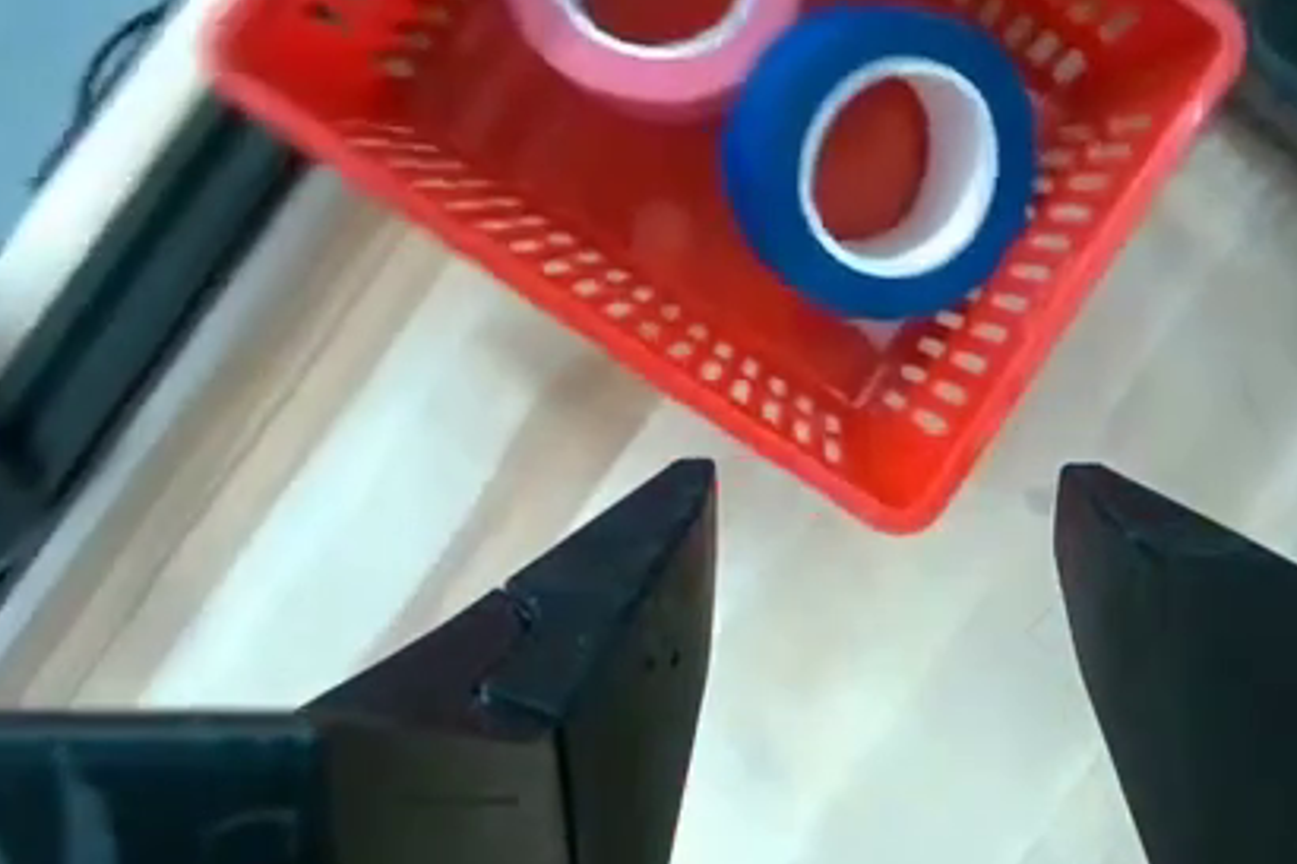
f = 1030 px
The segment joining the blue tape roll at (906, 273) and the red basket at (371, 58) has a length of 0.12 m.
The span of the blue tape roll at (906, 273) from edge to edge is 0.06 m.
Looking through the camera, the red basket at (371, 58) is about 0.21 m away.
